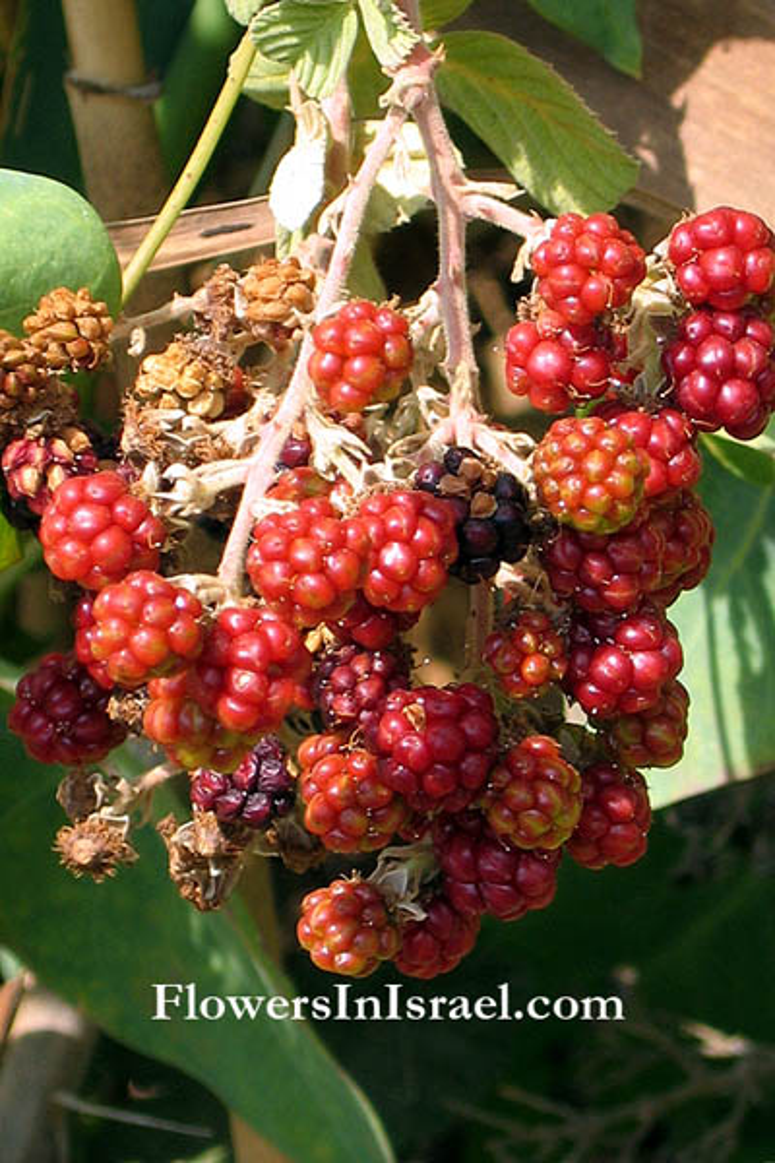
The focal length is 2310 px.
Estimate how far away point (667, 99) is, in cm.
31.6
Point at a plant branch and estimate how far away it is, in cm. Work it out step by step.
Position in the image: (301, 378)
Opposite edges: (223, 584), (409, 92)
Size in pixels = sqrt((409 - 223)^2 + (584 - 92)^2) = 526 px
True size: about 5.4 cm
Distance from the camera = focal length * true size / size in pixels = 2310 * 5.4 / 526 = 23.7 cm
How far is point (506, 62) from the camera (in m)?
0.287
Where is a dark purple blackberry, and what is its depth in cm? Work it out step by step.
Position in the image: (479, 512)
Opposite edges: (448, 448), (502, 561)
Size in pixels = sqrt((502 - 448)^2 + (561 - 448)^2) = 125 px
True size: about 1.3 cm
Distance from the camera = focal length * true size / size in pixels = 2310 * 1.3 / 125 = 24.0 cm
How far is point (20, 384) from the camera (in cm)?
24.4
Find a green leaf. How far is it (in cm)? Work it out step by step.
Position in the image: (533, 123)
Opposite edges: (444, 37), (617, 202)
Size in pixels = sqrt((617 - 444)^2 + (202 - 37)^2) = 239 px
True size: about 3.0 cm
Distance from the camera = focal length * true size / size in pixels = 2310 * 3.0 / 239 = 29.0 cm
